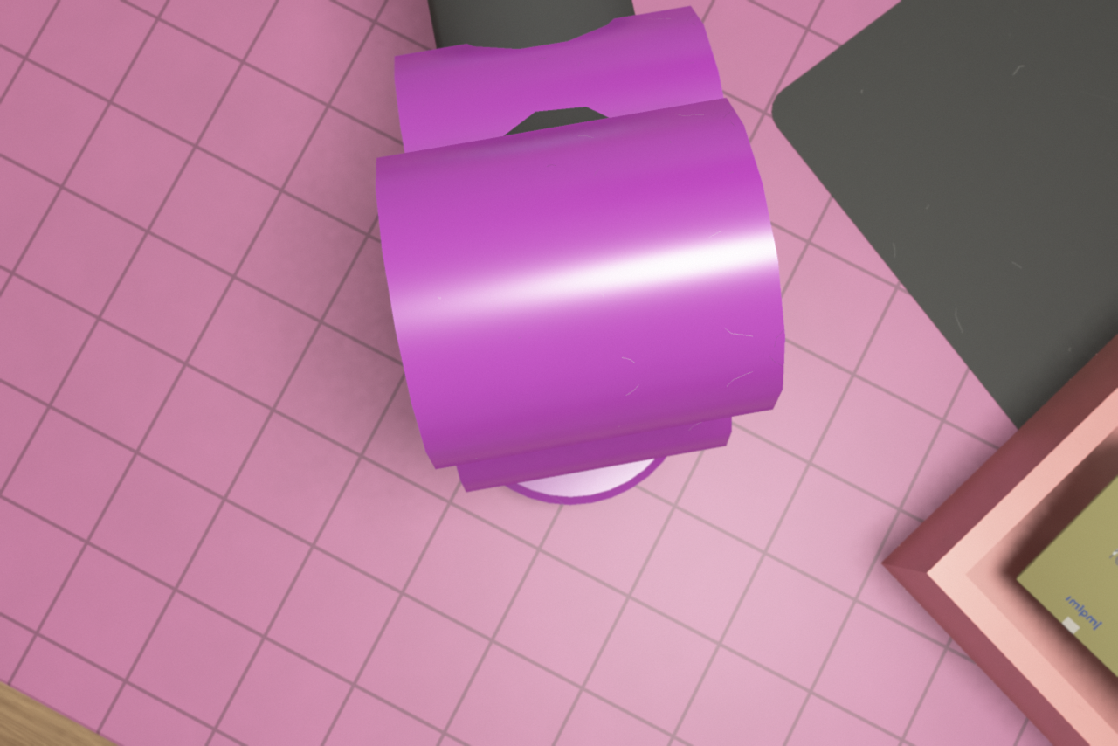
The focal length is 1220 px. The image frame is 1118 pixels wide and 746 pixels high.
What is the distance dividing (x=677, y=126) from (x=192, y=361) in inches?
14.47

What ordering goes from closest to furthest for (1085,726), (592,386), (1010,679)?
(592,386) < (1085,726) < (1010,679)

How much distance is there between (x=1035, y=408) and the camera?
0.607m

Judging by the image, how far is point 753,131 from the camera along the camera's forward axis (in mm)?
620

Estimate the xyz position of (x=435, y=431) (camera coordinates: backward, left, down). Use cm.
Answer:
(-31.1, 3.1, 1.5)

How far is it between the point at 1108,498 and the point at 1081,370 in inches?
3.42

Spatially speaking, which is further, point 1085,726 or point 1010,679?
point 1010,679

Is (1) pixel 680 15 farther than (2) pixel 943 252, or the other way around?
(2) pixel 943 252

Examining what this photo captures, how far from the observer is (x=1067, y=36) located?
24.62 inches

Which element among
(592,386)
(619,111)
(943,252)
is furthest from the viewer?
(943,252)

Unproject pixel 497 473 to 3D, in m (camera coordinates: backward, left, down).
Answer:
(-0.417, 0.021, 0.034)

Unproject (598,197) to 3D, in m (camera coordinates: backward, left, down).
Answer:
(-0.300, -0.010, -0.043)

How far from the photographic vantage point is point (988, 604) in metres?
0.523

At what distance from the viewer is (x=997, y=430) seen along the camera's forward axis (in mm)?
606

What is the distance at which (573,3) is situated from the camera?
1.234 feet

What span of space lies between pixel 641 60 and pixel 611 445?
0.128 meters

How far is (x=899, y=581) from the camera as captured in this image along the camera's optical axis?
1.952 ft

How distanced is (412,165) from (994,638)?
0.347m

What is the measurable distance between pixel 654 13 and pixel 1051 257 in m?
0.322

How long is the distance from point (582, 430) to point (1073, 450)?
0.985 ft

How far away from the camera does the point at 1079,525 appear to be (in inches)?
21.62

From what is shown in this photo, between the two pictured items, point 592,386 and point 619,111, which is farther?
point 619,111

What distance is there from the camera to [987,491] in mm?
557
